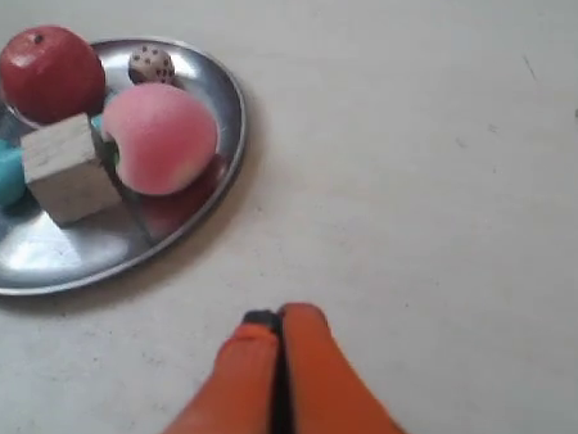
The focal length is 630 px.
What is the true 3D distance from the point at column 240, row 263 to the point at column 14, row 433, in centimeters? 16.4 centimetres
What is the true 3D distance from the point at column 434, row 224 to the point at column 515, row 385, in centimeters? 11.2 centimetres
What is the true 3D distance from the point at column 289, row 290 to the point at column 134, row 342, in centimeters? 10.2 centimetres
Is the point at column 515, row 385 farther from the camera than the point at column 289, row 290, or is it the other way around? the point at column 289, row 290
